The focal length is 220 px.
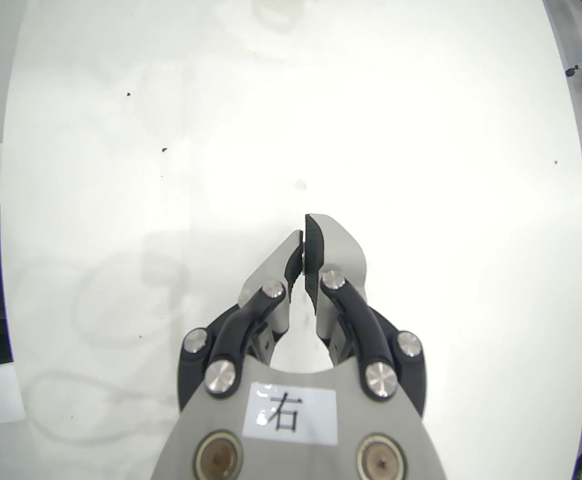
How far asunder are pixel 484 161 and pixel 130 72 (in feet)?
0.991

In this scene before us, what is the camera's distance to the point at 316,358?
152 millimetres

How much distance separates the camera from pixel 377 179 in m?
0.169

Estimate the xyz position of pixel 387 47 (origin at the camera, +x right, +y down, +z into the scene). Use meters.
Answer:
(0.080, -0.157, 0.179)

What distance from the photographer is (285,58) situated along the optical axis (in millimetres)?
162

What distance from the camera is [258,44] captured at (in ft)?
0.520

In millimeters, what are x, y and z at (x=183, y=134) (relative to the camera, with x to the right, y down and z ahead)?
(-78, -66, 147)

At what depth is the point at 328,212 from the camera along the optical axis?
0.161 m

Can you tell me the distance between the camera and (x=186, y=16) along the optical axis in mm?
150

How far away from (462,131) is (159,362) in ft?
1.003

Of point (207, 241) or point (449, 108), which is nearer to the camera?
point (207, 241)

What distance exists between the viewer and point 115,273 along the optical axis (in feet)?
0.446

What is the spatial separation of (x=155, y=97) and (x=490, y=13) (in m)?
0.356

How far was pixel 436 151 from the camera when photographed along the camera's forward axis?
18.1cm

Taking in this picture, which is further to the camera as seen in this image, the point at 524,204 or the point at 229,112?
the point at 524,204

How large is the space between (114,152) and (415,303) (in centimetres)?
24.9

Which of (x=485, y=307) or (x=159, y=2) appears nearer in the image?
(x=159, y=2)
